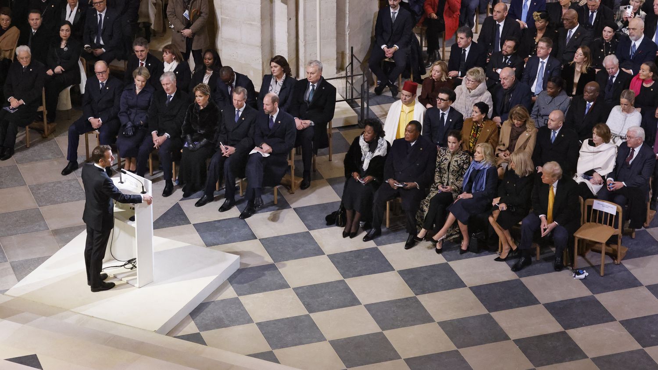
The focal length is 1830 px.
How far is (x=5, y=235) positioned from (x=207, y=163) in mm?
2719

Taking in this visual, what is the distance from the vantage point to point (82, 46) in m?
23.1

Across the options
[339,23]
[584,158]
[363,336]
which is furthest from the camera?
[339,23]

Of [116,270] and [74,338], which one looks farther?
[116,270]

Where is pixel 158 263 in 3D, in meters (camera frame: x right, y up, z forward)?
(-1.50, -0.69, 16.05)

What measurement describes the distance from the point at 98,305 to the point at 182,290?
802 mm

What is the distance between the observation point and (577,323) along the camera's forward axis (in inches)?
586

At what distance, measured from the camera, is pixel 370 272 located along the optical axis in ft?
53.7

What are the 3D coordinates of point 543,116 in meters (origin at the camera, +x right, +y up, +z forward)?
(2.19, 0.70, 18.67)

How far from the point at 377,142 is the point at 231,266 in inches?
94.3

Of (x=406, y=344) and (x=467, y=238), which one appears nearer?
(x=406, y=344)

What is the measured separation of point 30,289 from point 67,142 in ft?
20.0

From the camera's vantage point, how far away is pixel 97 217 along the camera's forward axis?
1456 centimetres

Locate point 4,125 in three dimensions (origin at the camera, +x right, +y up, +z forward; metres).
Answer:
(-3.66, 0.67, 20.61)

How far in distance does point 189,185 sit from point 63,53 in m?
3.68

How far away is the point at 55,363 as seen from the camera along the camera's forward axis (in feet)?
37.2

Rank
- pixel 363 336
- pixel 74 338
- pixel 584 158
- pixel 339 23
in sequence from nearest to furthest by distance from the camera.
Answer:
pixel 74 338 < pixel 363 336 < pixel 584 158 < pixel 339 23

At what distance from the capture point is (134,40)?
23641 millimetres

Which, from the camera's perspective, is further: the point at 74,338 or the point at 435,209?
the point at 435,209

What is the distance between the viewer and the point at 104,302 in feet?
49.0

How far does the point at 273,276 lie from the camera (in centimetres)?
1622

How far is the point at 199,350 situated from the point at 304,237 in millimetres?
4633

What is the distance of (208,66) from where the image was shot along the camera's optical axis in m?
20.5
